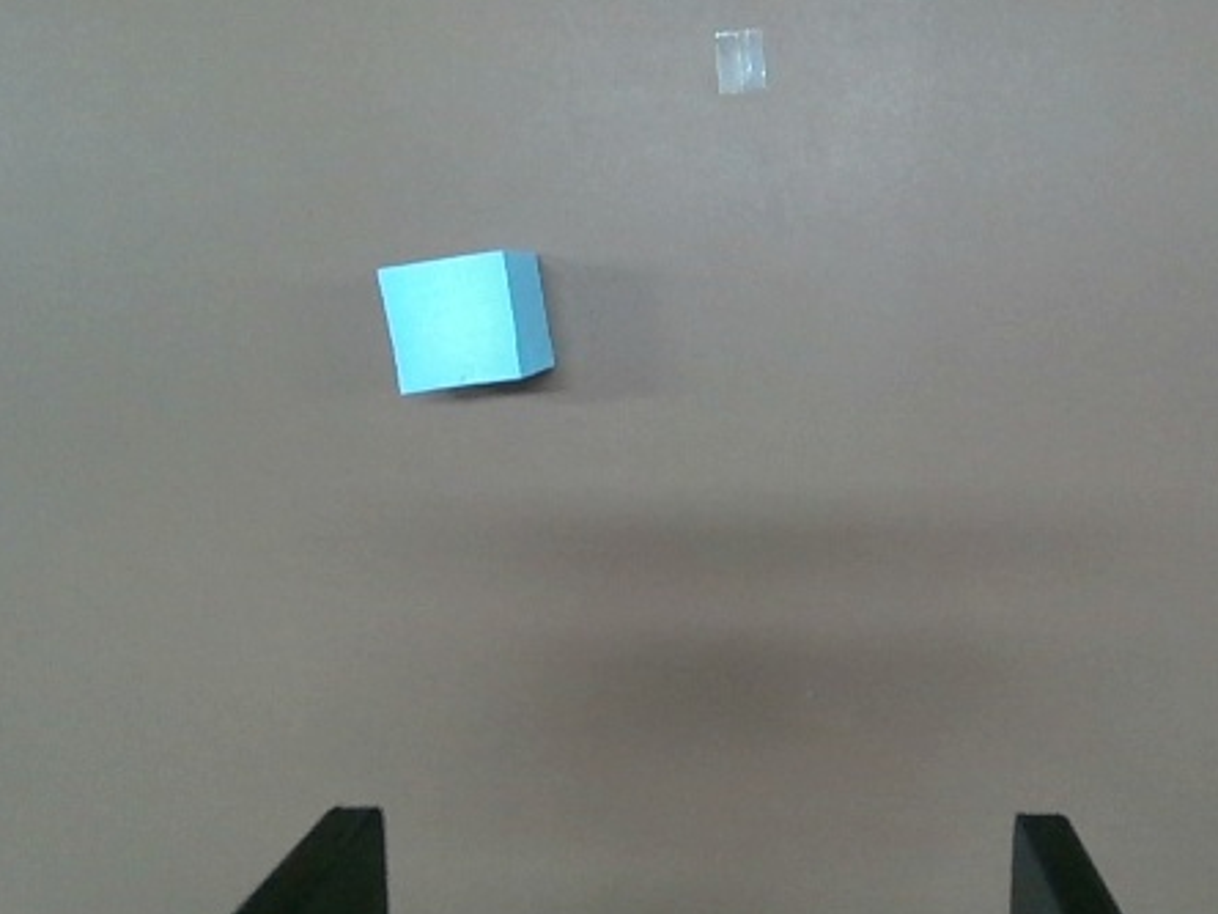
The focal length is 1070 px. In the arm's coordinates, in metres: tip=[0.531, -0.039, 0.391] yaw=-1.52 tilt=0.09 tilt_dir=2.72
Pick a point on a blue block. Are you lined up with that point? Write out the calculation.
Blue block: pixel (467, 317)
Spot straight below the gripper: (783, 421)
Gap right in the image ~ -0.145 m
Gap up in the image ~ 0.059 m
Image right, in the arm's axes = (cos(yaw), sin(yaw)) = (cos(-1.52), sin(-1.52)) = (0.051, -0.999)
Image up, in the arm's axes = (-sin(yaw), cos(yaw)) = (0.999, 0.051)
Move = gap right * image right + gap up * image up = -0.145 * (0.051, -0.999) + 0.059 * (0.999, 0.051) = (0.052, 0.148) m
Target = tip + move = (0.531, -0.039) + (0.052, 0.148) = (0.583, 0.109) m
Distance to move = sqrt(0.052**2 + 0.148**2) = 0.157 m
Lined up (within 0.02 m)? 0.157 >= 0.02, so no
